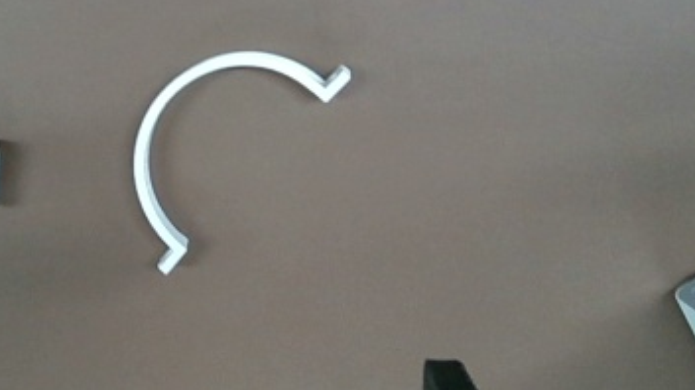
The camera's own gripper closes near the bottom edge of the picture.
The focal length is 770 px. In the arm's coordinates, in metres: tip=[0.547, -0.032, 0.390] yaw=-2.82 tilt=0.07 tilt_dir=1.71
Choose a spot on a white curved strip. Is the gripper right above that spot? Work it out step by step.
White curved strip: pixel (251, 58)
Where the gripper would land: (243, 92)
Gap right in the picture ≈ 0.006 m
Gap up in the picture ≈ 0.025 m
Picture right, in the arm's axes = (cos(yaw), sin(yaw)) = (cos(-2.82), sin(-2.82)) = (-0.949, -0.316)
Picture up, in the arm's axes = (-sin(yaw), cos(yaw)) = (0.316, -0.949)
Move = gap right × picture right + gap up × picture up = 0.006 × (-0.949, -0.316) + 0.025 × (0.316, -0.949) = (0.002, -0.026) m
New position = tip + move = (0.547, -0.032) + (0.002, -0.026) = (0.549, -0.058) m
Distance to move = √(0.002² + (-0.026)²) = 0.026 m
Lined up (within 0.02 m)? 0.026 ≥ 0.02, so no
